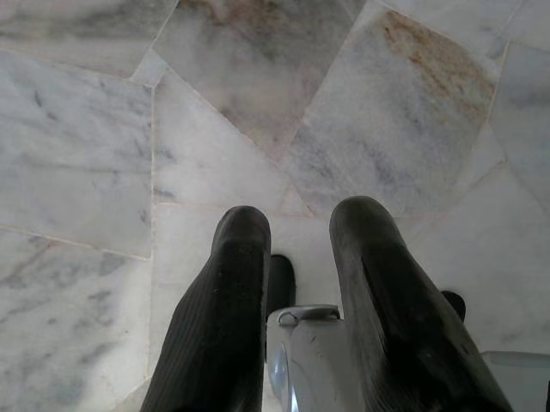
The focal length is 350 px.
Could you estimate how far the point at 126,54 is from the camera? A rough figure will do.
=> 64 cm
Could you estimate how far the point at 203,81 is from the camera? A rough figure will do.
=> 65 cm
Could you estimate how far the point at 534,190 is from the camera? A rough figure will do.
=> 68 cm
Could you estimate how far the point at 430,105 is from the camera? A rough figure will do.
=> 67 cm
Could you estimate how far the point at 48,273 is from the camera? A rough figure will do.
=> 63 cm
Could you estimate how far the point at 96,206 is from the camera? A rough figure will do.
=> 63 cm
